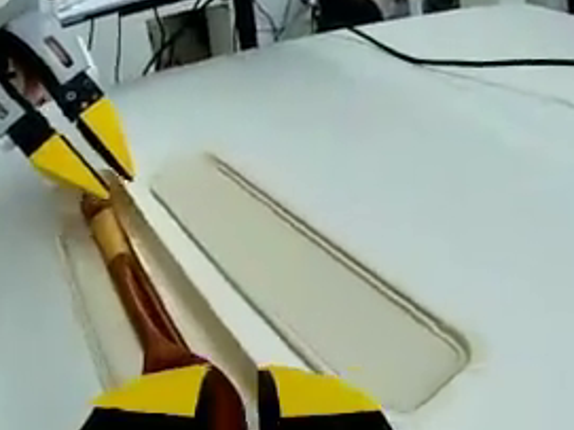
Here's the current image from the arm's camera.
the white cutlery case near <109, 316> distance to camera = 20.1 cm.
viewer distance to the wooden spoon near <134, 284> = 20.0 cm.
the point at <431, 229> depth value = 24.0 cm.
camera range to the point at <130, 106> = 44.8 cm.
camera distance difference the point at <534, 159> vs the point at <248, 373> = 11.9 cm.
